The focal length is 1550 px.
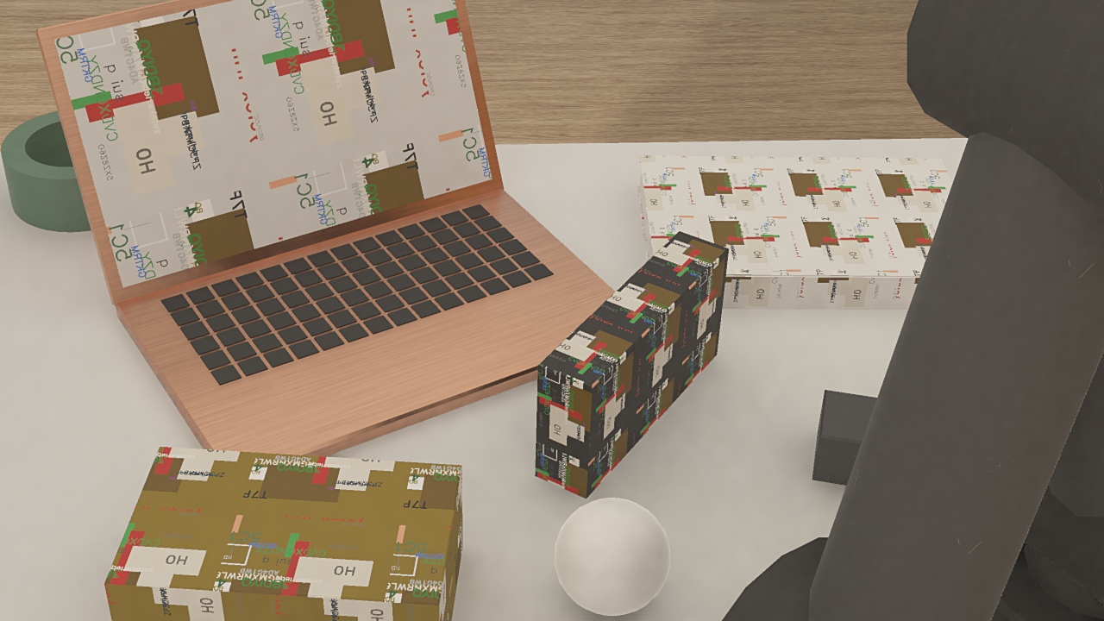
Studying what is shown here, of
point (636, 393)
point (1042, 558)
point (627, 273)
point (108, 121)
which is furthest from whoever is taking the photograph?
point (627, 273)

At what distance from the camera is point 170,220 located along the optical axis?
1117 millimetres

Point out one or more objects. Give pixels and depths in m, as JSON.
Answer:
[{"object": "book", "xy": [801, 224], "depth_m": 1.181}, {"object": "box", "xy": [289, 540], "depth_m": 0.842}]

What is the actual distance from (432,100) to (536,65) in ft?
6.732

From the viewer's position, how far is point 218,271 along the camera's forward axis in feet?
3.741

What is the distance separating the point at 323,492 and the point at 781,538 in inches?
11.13

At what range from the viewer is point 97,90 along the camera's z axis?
107.9 cm

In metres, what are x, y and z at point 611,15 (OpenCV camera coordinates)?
(0.133, -0.653, 3.430)

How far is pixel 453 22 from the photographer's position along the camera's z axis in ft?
3.954

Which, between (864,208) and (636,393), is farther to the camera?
(864,208)

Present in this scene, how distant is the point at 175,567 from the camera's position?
0.824 metres

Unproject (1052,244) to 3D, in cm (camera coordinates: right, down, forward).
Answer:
(20.0, -2.6, 61.8)

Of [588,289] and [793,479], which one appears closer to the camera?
[793,479]

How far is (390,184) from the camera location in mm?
1198

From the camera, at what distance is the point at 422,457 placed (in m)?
1.000

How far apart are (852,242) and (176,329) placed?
0.500 m

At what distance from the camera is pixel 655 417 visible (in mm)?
1030

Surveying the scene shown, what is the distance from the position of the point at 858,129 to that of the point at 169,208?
2.139 meters
